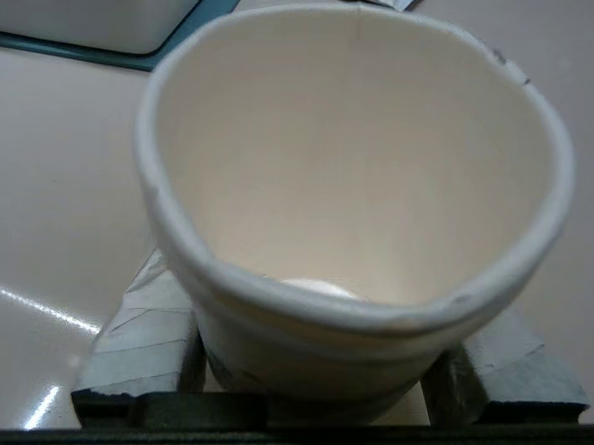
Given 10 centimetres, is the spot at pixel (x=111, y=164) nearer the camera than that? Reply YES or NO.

NO

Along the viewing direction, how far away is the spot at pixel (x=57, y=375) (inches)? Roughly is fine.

5 inches

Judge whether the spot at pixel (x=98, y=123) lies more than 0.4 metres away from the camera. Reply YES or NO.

NO

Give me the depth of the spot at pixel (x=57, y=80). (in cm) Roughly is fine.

22 centimetres

